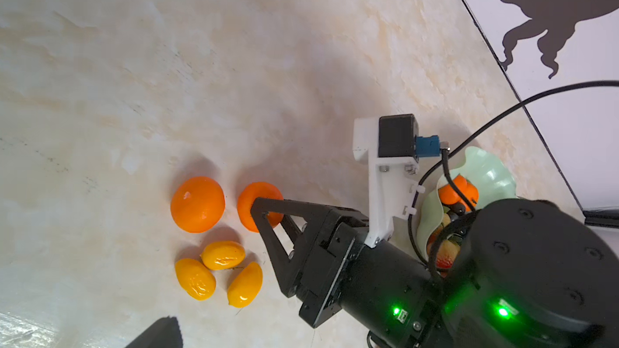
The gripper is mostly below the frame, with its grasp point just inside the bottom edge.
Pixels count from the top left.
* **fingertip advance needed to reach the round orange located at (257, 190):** 17.4 cm
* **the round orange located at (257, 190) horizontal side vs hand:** left
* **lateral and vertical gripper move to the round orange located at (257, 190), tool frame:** 5.1 cm left, 5.2 cm down
